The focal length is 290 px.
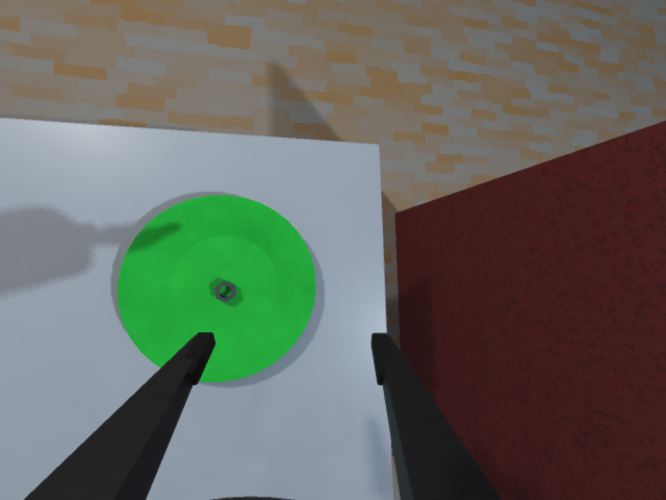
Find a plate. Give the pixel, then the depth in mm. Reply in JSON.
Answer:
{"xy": [207, 257], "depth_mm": 303}

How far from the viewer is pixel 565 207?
461mm

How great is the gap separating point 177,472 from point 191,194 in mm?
284

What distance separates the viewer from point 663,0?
56.71 inches

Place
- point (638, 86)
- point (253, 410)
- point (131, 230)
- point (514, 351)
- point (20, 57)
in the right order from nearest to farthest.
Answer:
point (131, 230)
point (253, 410)
point (514, 351)
point (20, 57)
point (638, 86)

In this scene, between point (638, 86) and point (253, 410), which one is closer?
point (253, 410)

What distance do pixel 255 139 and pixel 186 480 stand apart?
1.197ft

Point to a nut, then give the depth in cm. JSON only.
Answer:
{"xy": [222, 297], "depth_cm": 29.6}

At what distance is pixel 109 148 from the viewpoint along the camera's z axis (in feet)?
0.943

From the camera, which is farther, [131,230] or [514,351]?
[514,351]

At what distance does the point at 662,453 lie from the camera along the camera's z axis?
1.173ft

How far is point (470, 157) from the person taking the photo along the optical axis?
44.10 inches

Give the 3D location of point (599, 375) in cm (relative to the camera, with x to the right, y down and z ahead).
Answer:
(38.8, 18.2, 42.1)

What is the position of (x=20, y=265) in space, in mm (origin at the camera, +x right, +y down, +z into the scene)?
(-288, 14, 266)

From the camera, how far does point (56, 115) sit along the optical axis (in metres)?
0.786

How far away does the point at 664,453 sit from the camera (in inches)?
14.00

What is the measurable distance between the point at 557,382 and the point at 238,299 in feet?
1.745

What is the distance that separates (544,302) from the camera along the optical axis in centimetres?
49.9

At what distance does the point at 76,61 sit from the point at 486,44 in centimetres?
140.4
